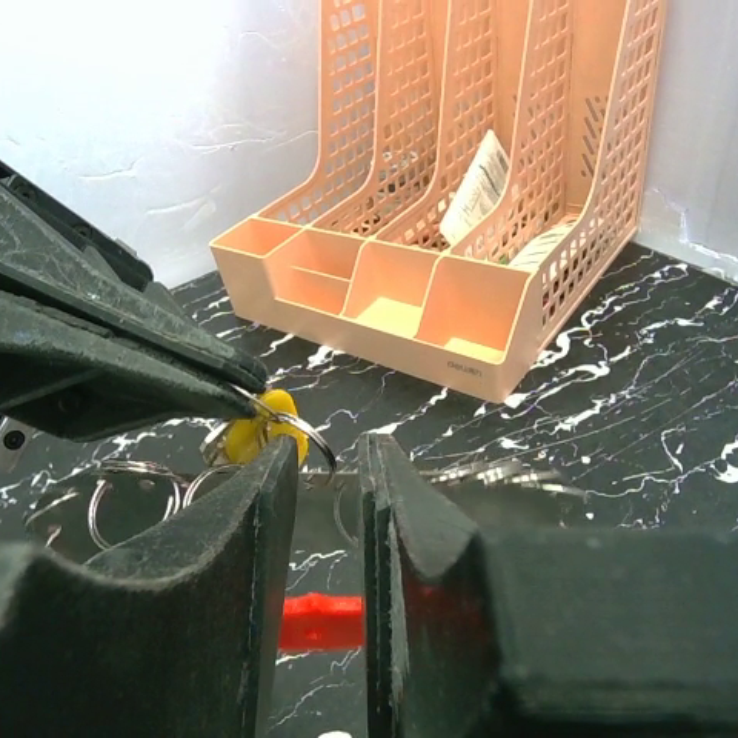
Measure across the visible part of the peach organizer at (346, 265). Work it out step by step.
Real span ≈ 36.4 cm
Edge pixels: (320, 113), (637, 221)
Span in the image = √((637 - 320)² + (221 - 113)²) = 335 px
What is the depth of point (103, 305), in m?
0.13
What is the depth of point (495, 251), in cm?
58.9
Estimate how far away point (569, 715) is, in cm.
2.9
